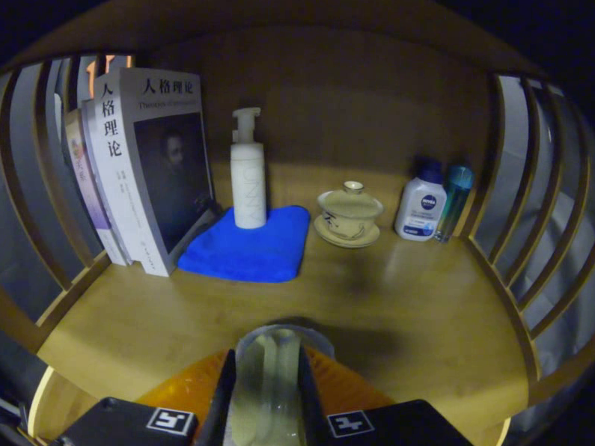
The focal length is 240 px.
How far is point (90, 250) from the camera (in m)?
0.24
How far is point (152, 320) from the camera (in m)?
0.20
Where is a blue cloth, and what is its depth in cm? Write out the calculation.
Location: (233, 254)
Opposite edges: (192, 241), (304, 244)
Apparent size = √((304 - 192)² + (244 - 241)²) = 112 px
True size ≈ 12.9 cm
Distance from the camera = focal length × true size / apparent size = 240 × 12.9 / 112 = 27.6 cm
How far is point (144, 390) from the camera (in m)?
0.14
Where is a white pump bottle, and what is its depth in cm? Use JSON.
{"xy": [246, 149], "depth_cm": 26.0}
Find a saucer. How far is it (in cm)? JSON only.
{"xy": [373, 231], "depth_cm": 29.4}
